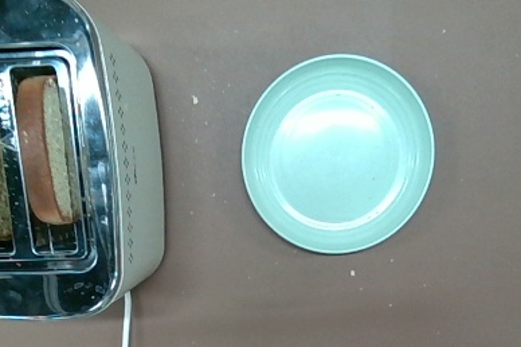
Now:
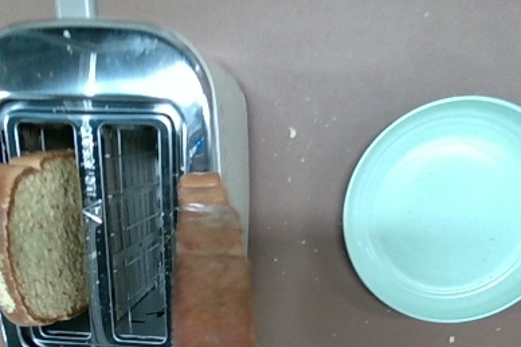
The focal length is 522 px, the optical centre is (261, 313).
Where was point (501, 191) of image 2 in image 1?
[375, 136]
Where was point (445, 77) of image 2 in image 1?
[316, 44]
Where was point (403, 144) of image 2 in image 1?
[287, 101]
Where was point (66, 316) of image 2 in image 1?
out of view
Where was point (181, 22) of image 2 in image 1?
[93, 12]
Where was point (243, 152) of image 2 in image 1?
[149, 112]
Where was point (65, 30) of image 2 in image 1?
out of view
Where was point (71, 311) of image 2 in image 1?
out of view
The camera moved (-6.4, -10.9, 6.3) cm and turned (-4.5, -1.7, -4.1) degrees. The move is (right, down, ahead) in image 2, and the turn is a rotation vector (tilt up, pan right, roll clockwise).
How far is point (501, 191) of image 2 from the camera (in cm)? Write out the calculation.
Match in image 1: (375, 136)
Lens distortion: small
Without the rotation = (375, 136) rotated by (4.5, 1.7, 4.1) degrees = (409, 97)
Parallax in y = 97 - 191 = -94 px
Pixels from centre = 97 - 313 = -216 px
Depth = (focal length * move down - pixels from centre * move ahead) / parallax = (522 * (-10.9) - (-216) * 6.3) / (-94) = (-5689.8 - (-1360.8)) / (-94) = -4329 / (-94) = 46.1 cm
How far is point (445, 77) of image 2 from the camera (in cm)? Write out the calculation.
Match in image 1: (316, 44)
Lens distortion: small
Without the rotation = (316, 44) rotated by (4.5, 1.7, 4.1) degrees = (356, -6)
Parallax in x = 356 - 445 = -89 px
Pixels from centre = 356 - 261 = 95 px
Depth = (focal length * move right - pixels from centre * move ahead) / parallax = (522 * (-6.4) - 95 * 6.3) / (-89) = (-3340.8 - 598.5) / (-89) = -3939.3 / (-89) = 44.3 cm
